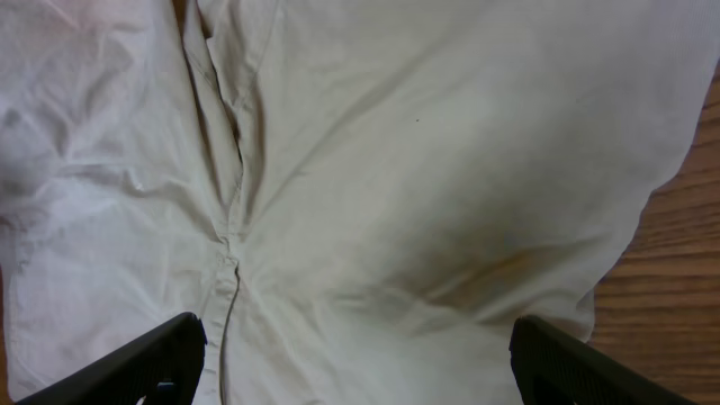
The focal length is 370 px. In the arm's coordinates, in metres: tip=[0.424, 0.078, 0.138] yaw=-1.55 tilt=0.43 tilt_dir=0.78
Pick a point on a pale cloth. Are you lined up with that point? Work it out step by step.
Pale cloth: pixel (351, 174)
Spot straight below the gripper: (427, 230)
Offset right in the picture: about -0.051 m
Offset up in the picture: about 0.034 m
Picture right, in the arm's axes = (cos(yaw), sin(yaw)) = (cos(-1.55), sin(-1.55)) = (0.021, -1.000)
Picture up, in the arm's axes = (-sin(yaw), cos(yaw)) = (1.000, 0.021)
Move = offset right * picture right + offset up * picture up = -0.051 * (0.021, -1.000) + 0.034 * (1.000, 0.021) = (0.033, 0.052) m
New position = tip + move = (0.424, 0.078) + (0.033, 0.052) = (0.457, 0.130) m
Distance to move = sqrt(0.033^2 + 0.052^2) = 0.062 m
Lined up (within 0.02 m)? 0.062 >= 0.02, so no
